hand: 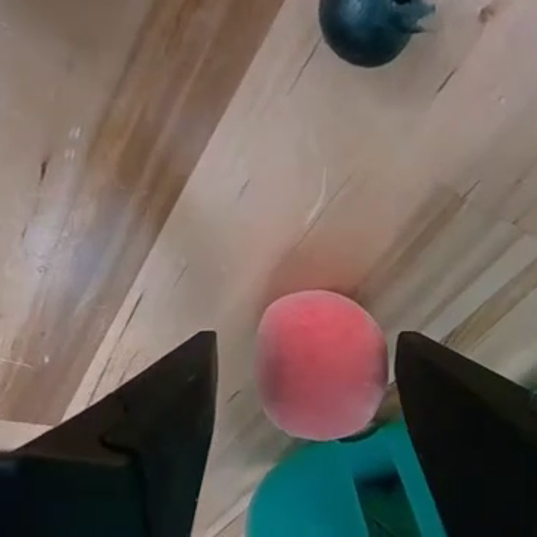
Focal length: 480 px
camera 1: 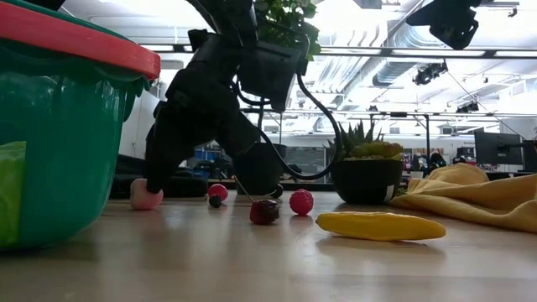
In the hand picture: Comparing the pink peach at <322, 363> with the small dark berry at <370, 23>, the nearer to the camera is the small dark berry.
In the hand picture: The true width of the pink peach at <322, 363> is 3 cm.
